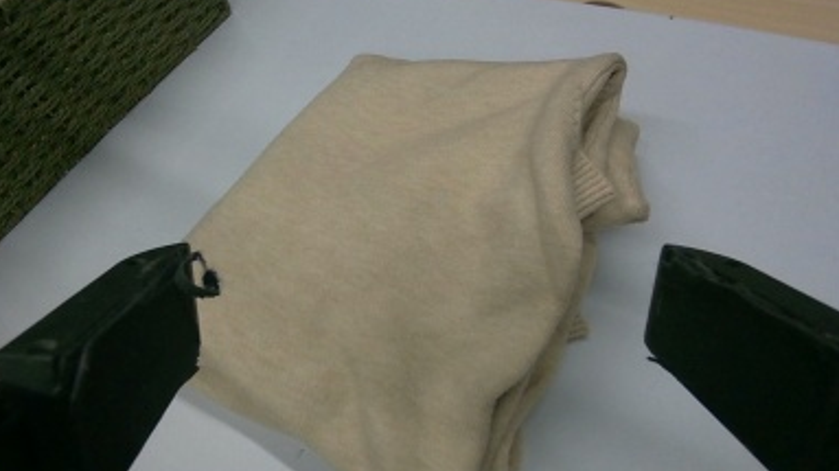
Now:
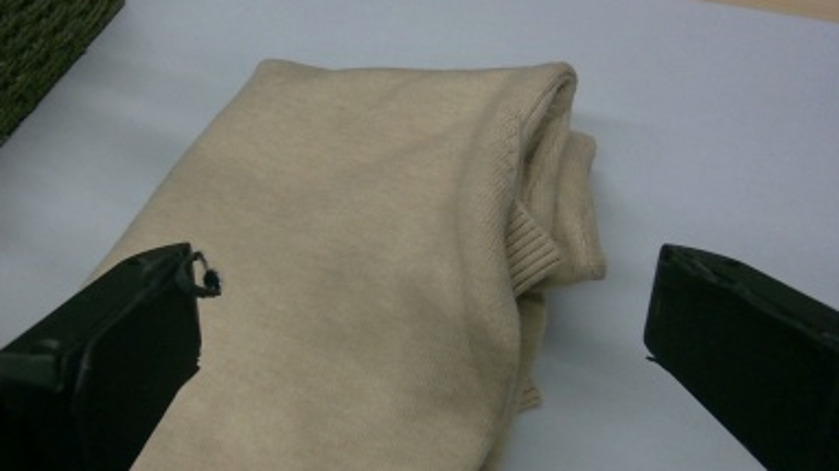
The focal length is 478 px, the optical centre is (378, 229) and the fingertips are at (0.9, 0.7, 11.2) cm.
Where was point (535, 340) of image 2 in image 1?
[587, 273]
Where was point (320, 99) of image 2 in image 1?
[411, 81]
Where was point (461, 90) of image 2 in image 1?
[530, 76]
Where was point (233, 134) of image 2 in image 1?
[336, 104]
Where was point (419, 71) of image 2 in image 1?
[493, 62]
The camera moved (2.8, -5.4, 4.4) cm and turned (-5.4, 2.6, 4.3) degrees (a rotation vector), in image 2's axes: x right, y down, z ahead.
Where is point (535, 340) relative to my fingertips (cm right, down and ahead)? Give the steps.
In image 1: (587, 273)
Lens distortion: small
With the camera's turn undone = (587, 273) rotated by (5.4, -2.6, -4.3) degrees = (562, 213)
Shift in y = 213 - 340 = -127 px
Pixels from centre = 213 - 229 = -16 px
Depth = (focal length * move down - pixels from centre * move ahead) / shift = (478 * (-5.4) - (-16) * 4.4) / (-127) = (-2581.2 - (-70.4)) / (-127) = -2510.8 / (-127) = 19.8 cm
Right of the camera = (x - centre x) * depth / focal length = (535 - 378) * 19.8 / 478 = 6.5 cm
Down from the camera = (y - centre y) * depth / focal length = (340 - 229) * 19.8 / 478 = 4.6 cm
From the fingertips = (right, down, depth) - fingertips = (6.5, 4.6, 19.8) - (0.9, 0.7, 11.2) = (5.6, 3.9, 8.6) cm
If I closed now, would that point be between the fingertips? no
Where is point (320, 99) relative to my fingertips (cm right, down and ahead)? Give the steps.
In image 1: (411, 81)
Lens distortion: small
With the camera's turn undone = (411, 81) rotated by (5.4, -2.6, -4.3) degrees = (377, 29)
Shift in y = 29 - 99 = -70 px
Pixels from centre = 29 - 229 = -200 px
Depth = (focal length * move down - pixels from centre * move ahead) / shift = (478 * (-5.4) - (-200) * 4.4) / (-70) = (-2581.2 - (-880)) / (-70) = -1701.2 / (-70) = 24.3 cm
Right of the camera = (x - centre x) * depth / focal length = (320 - 378) * 24.3 / 478 = -2.9 cm
Down from the camera = (y - centre y) * depth / focal length = (99 - 229) * 24.3 / 478 = -6.6 cm
From the fingertips = (right, down, depth) - fingertips = (-2.9, -6.6, 24.3) - (0.9, 0.7, 11.2) = (-3.8, -7.3, 13.1) cm
If I closed now, would that point be between the fingertips? no
